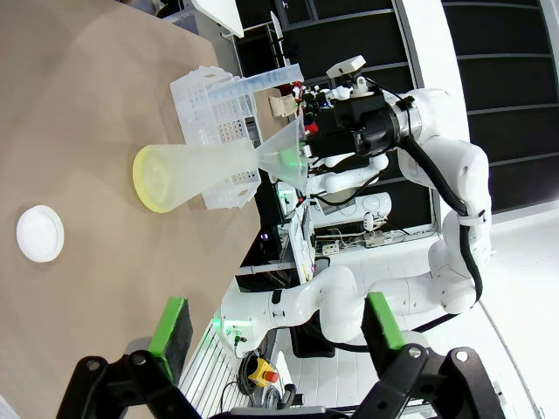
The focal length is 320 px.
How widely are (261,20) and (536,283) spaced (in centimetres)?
511.3

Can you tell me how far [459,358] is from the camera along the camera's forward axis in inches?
3.34

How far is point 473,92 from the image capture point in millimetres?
3598

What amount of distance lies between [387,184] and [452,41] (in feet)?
7.671

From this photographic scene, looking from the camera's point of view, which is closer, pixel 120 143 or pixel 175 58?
pixel 120 143

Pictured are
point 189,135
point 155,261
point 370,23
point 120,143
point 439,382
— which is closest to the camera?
point 439,382

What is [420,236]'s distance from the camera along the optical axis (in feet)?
15.046

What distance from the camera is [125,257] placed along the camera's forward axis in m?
0.367

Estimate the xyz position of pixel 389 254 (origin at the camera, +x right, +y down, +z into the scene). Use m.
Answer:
(1.635, 0.580, 4.449)

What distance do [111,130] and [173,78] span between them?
0.256 metres

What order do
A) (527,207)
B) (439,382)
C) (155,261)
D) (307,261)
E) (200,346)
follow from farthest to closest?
(527,207)
(307,261)
(200,346)
(155,261)
(439,382)

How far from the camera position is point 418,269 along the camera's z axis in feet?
12.900

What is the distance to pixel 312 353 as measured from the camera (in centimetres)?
253.5

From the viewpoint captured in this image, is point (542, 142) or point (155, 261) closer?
point (155, 261)

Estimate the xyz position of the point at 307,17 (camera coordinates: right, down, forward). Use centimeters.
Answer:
(40.9, -273.5, 376.0)

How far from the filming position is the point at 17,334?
0.626 ft

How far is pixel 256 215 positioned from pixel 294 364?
2.585 meters

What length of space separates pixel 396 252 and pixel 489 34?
356.1cm

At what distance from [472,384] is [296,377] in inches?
125.76

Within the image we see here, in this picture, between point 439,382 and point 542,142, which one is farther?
point 542,142

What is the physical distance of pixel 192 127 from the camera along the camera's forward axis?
1.882ft

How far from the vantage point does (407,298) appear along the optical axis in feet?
2.422

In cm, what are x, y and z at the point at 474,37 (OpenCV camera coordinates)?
(272.2, -246.8, 327.4)
